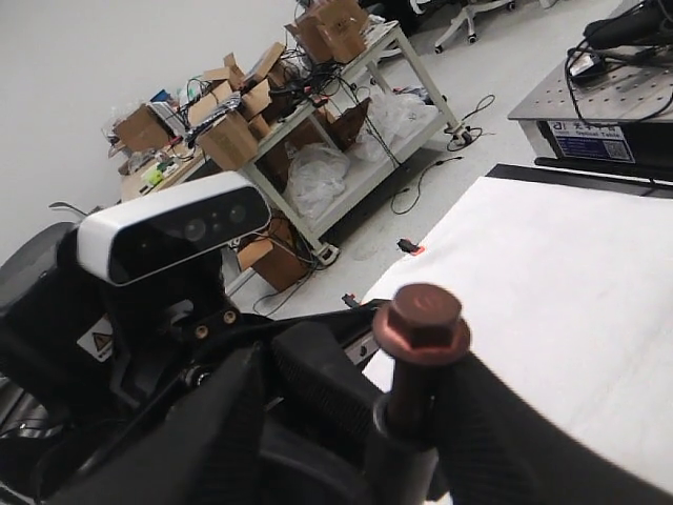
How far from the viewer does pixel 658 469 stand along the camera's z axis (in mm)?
389

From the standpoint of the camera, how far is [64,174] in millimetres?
3702

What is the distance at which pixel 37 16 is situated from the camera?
352.2cm

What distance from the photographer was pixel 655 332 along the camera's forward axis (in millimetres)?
471

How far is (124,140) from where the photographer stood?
362.5cm

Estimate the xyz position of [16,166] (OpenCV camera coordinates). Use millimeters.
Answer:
(-2226, -441, 3565)

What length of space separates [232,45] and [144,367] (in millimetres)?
4343

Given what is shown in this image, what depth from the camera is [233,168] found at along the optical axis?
2.295 metres

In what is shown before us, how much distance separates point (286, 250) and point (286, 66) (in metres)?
0.928

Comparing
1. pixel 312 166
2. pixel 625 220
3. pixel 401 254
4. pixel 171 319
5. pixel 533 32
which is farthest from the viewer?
pixel 533 32

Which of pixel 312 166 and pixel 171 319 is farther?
pixel 312 166

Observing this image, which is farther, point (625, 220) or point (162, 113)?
point (162, 113)

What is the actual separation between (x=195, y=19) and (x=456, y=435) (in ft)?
14.478

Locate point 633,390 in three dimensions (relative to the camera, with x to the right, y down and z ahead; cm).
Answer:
(24.7, 13.6, 44.6)

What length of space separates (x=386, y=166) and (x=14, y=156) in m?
2.611

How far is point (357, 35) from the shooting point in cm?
245.7

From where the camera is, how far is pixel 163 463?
74 millimetres

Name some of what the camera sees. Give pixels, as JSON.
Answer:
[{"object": "bolt", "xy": [423, 326]}]
